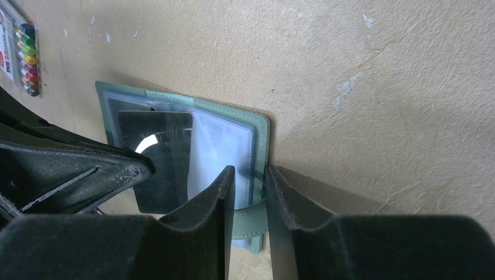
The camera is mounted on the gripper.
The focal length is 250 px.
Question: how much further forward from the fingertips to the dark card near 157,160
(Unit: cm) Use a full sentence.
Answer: The approach-axis offset between the TCP and the dark card near 157,160 is 2.9 centimeters.

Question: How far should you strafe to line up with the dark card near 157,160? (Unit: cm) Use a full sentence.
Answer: The side offset from the fingertips to the dark card near 157,160 works out to 7.0 centimeters left.

